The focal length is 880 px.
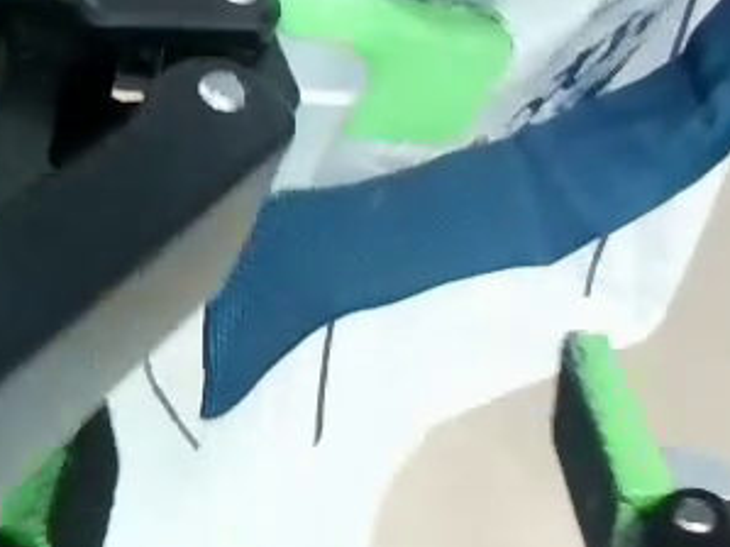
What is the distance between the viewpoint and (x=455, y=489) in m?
0.400

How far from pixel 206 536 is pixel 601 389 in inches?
13.59

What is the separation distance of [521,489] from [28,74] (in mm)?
346

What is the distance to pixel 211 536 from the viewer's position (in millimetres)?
439

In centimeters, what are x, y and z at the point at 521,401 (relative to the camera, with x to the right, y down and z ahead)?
(6.9, 5.7, 38.2)

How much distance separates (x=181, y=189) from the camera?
0.081 m

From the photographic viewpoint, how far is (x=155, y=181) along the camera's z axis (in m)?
0.080

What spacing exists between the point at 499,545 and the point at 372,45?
337 millimetres

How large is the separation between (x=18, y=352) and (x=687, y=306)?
331 millimetres

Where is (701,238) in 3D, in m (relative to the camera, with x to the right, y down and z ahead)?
(0.139, -0.012, 0.345)

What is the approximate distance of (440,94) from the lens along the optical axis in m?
0.126

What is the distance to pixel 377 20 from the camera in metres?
0.112

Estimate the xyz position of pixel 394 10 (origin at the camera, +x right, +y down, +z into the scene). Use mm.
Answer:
(4, -35, 114)

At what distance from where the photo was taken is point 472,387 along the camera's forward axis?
0.383 meters

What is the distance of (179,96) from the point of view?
0.086 metres

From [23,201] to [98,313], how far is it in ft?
0.040

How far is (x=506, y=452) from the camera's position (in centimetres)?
39.0

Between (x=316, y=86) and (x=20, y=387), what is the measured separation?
5.7 cm
